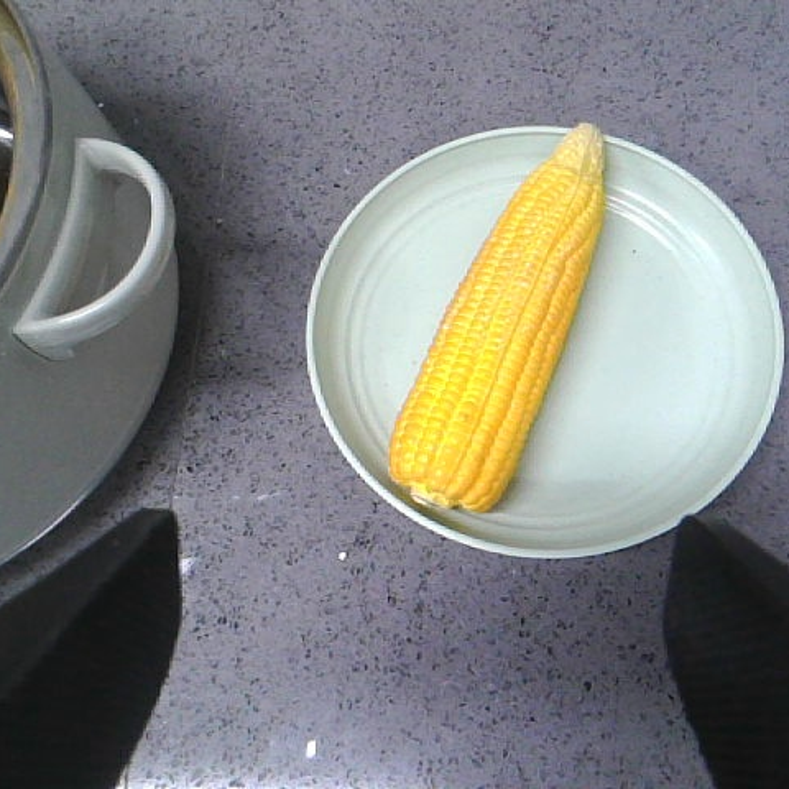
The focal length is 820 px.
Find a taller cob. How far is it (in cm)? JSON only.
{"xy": [477, 393], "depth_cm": 30.7}
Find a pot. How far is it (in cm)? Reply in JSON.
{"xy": [32, 390], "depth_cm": 26.7}
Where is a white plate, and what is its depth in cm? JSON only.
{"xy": [664, 387], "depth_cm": 35.0}
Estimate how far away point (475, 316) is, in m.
0.317
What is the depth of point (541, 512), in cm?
33.0
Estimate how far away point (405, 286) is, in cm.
37.2
